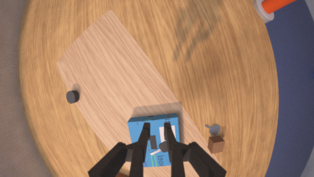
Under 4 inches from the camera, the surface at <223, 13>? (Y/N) N
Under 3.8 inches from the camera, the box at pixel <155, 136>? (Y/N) N
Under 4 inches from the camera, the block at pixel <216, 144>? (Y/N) N
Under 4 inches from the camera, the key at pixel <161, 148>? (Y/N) N
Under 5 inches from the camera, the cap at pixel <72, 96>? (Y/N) N
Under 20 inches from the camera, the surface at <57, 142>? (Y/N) Y
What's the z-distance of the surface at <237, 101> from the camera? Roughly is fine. 10 inches
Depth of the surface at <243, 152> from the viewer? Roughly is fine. 11 inches
